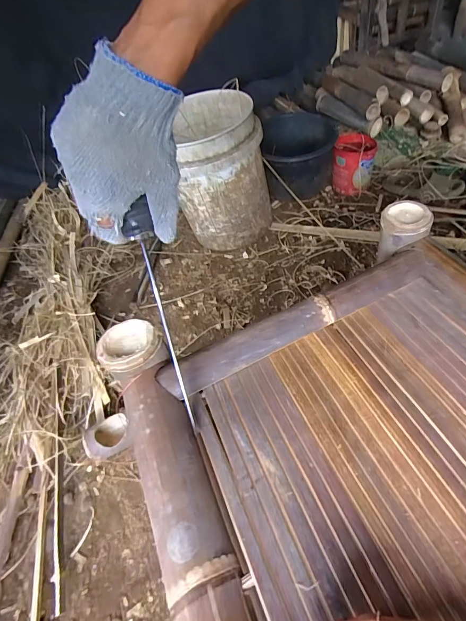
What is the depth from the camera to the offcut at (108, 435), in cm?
70.3
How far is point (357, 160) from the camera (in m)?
1.156
